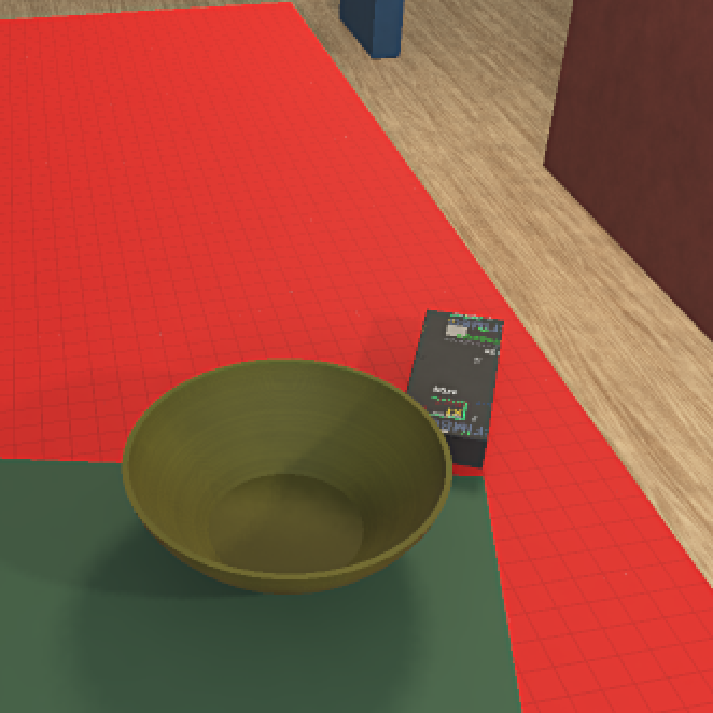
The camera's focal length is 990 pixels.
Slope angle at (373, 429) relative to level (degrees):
54
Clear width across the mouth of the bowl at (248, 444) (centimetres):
19.8
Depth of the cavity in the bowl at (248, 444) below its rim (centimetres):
6.4
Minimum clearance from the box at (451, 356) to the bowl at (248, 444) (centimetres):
2.5
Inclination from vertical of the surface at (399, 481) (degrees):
40
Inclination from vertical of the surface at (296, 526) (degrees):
90
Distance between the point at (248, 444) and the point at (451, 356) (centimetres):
18.5
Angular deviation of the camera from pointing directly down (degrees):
54
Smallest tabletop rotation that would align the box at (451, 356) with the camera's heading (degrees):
8
